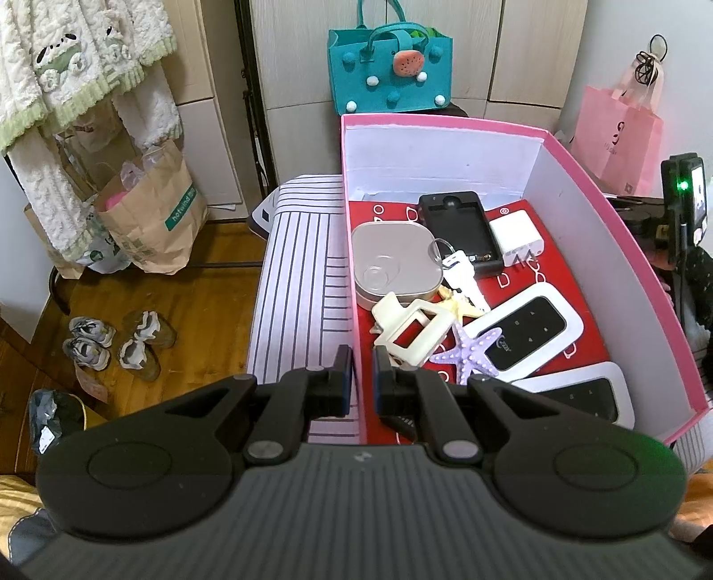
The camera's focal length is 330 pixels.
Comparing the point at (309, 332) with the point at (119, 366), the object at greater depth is the point at (119, 366).
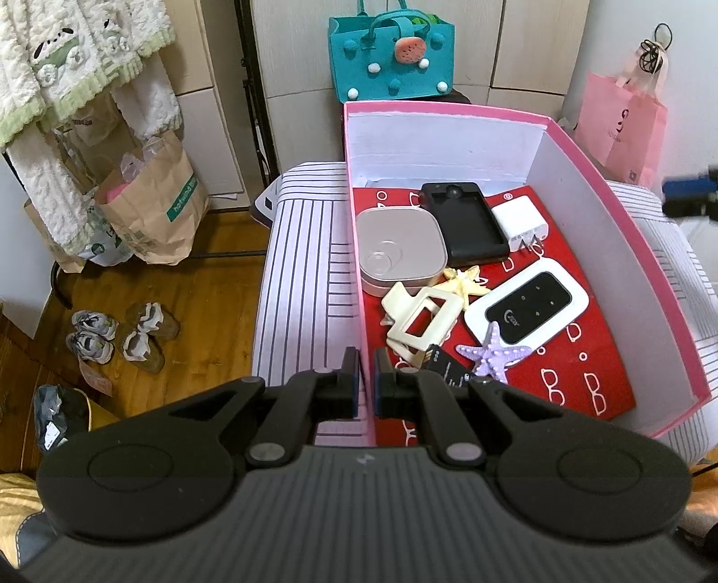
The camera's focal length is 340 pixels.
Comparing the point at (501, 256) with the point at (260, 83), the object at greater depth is the point at (260, 83).
